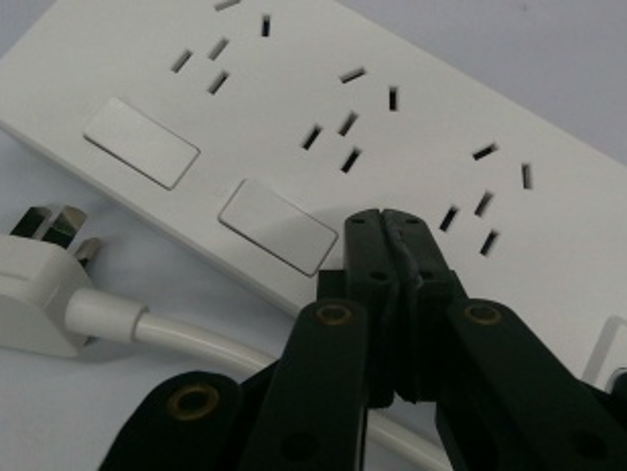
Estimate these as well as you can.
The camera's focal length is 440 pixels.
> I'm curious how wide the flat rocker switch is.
About 0.014 m, judging by the image.
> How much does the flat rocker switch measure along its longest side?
Looks like 0.029 m.
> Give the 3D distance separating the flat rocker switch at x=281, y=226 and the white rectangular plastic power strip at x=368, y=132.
Close to 0.036 m.
